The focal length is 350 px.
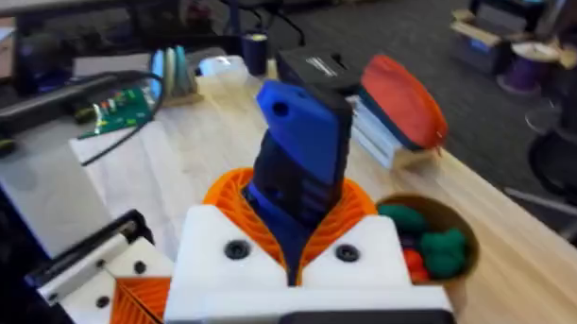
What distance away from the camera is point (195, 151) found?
704 mm

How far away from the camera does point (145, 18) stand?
274.8cm

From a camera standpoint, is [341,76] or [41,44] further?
[41,44]

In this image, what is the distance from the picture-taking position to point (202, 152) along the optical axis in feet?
2.303

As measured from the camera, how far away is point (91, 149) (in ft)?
2.310

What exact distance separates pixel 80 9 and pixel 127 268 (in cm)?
219.9

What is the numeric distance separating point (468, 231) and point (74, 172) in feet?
1.466

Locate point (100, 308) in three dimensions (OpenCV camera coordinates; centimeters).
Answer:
(-15.1, 11.8, 27.7)

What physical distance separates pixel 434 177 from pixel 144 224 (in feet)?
1.730

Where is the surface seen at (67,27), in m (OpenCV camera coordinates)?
(-2.046, -1.244, 3.176)

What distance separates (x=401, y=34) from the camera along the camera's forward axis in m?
3.780

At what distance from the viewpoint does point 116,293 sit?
0.936 feet

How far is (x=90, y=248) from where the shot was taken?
296mm

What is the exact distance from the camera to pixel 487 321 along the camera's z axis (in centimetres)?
45.4

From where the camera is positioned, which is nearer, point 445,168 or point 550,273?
point 550,273

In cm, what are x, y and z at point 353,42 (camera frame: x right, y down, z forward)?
(68.4, -126.3, 362.2)

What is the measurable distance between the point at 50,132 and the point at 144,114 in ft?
1.737

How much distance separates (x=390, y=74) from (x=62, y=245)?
0.602 m

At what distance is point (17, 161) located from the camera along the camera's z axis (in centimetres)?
26.9

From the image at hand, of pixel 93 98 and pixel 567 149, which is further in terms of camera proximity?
pixel 567 149

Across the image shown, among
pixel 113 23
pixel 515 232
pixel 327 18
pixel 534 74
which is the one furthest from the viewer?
pixel 327 18

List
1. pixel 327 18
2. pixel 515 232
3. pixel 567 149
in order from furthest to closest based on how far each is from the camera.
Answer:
pixel 327 18 > pixel 567 149 > pixel 515 232

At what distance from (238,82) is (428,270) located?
674 mm
